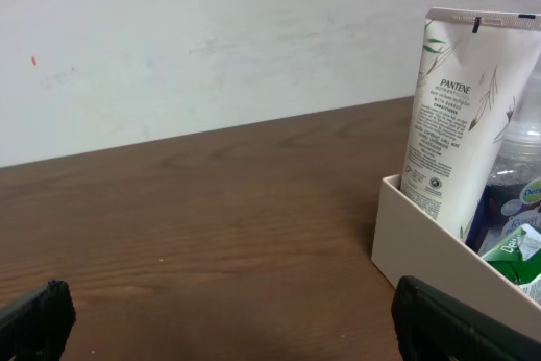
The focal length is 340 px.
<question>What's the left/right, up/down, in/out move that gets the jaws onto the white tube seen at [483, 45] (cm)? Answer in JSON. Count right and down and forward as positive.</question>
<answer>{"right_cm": 14.3, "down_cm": -5.5, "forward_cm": 13.0}</answer>
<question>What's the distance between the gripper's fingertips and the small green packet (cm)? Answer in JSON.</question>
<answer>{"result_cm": 22.3}</answer>
